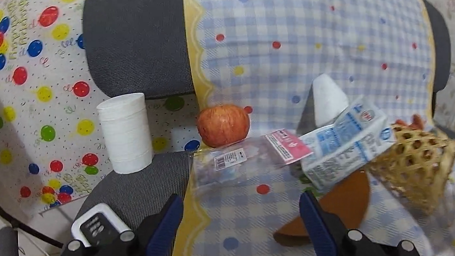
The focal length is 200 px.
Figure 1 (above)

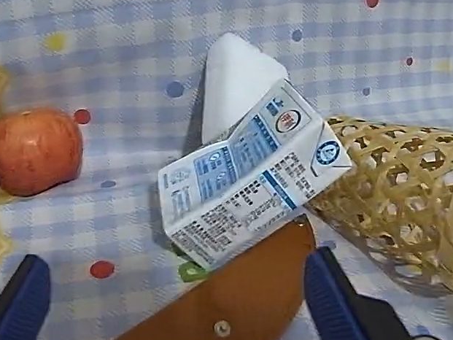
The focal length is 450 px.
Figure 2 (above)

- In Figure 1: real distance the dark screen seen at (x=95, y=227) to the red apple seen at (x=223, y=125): 0.22 m
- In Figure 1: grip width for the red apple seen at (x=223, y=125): 0.08 m
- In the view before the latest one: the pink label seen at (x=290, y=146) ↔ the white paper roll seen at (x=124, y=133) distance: 0.22 m
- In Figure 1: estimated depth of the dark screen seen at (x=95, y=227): 0.16 m
